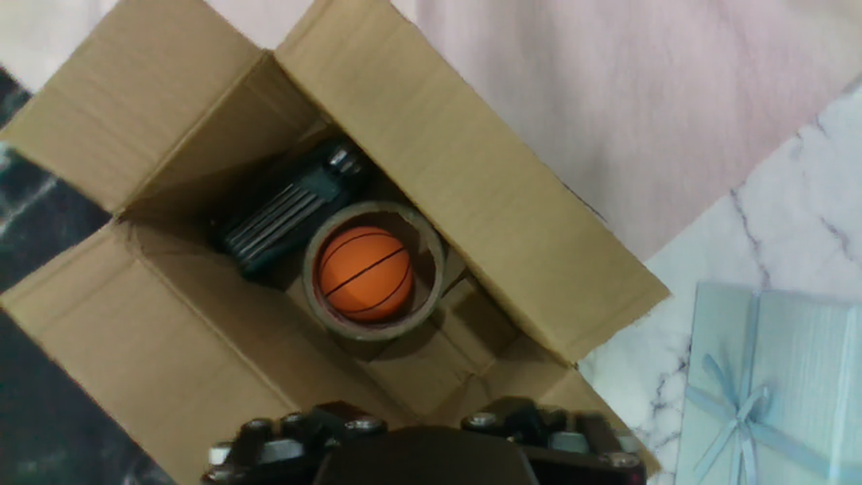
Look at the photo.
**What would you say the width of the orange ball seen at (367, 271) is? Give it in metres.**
Approximately 0.056 metres.

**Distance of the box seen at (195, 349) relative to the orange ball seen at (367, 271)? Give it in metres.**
It's about 0.114 metres.

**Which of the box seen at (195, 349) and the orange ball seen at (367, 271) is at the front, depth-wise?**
It looks like the box is nearer.

